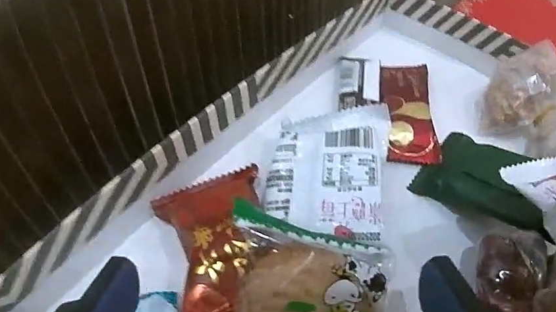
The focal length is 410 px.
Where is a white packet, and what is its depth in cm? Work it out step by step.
Pixel: (325, 171)
Opposite edges: (269, 166), (381, 173)
Span in the image = sqrt((381 - 269)^2 + (173 - 166)^2) = 112 px
Physical span ≈ 5.0 cm
Distance from the camera = focal length * physical span / span in the image = 410 * 5.0 / 112 = 18.3 cm
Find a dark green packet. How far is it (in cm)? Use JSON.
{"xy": [464, 183], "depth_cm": 18.0}
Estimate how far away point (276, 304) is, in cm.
11.5
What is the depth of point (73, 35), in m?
0.256
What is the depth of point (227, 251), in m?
0.135
